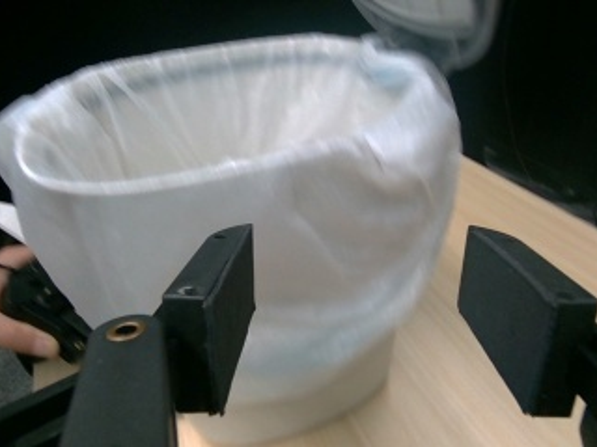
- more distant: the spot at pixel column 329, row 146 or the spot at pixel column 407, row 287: The spot at pixel column 407, row 287
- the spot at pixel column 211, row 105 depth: 0.307 metres
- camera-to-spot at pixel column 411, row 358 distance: 0.349 metres
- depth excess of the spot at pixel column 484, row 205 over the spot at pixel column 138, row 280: 0.342 metres
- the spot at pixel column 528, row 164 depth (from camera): 1.538 metres
